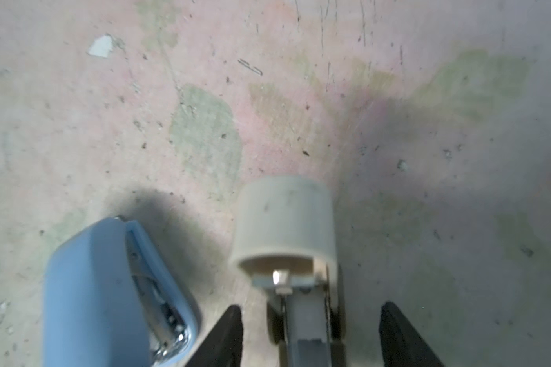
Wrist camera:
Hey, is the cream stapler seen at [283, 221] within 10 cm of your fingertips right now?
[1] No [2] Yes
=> [2]
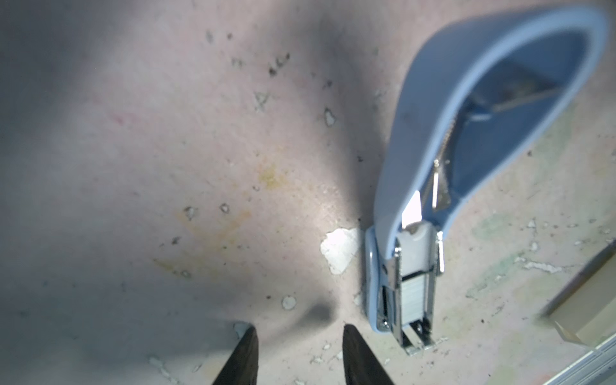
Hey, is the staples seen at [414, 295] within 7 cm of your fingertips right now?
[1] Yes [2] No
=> [1]
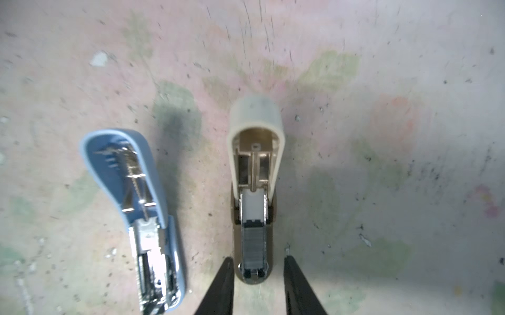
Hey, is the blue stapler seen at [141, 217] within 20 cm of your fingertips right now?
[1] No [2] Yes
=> [2]
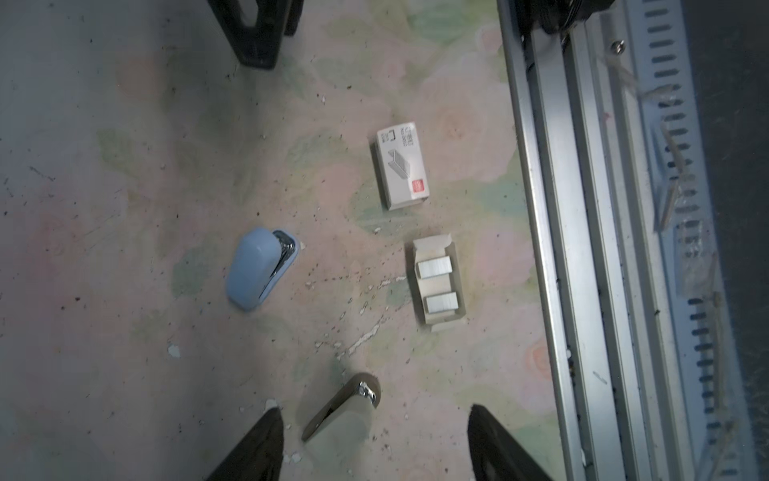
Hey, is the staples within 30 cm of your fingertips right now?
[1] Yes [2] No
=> [1]
